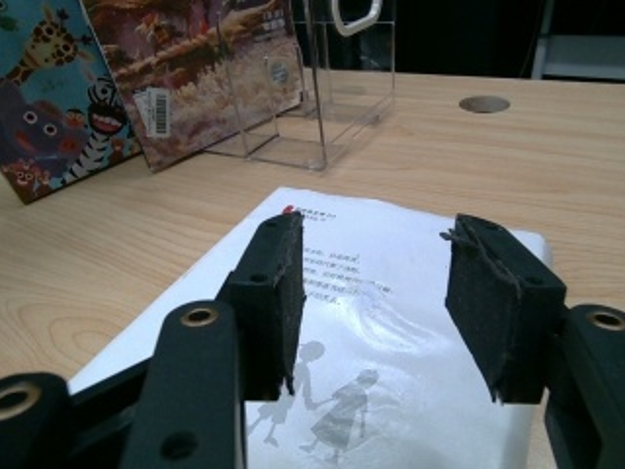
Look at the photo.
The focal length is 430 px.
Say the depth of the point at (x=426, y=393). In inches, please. 5.2 inches
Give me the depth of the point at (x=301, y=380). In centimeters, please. 14.2 centimeters
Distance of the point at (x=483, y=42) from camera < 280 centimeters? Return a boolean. true
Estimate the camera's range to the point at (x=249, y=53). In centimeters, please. 41.0 centimeters
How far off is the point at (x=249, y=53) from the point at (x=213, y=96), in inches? 2.2 inches
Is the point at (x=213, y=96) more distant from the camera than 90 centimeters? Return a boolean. false
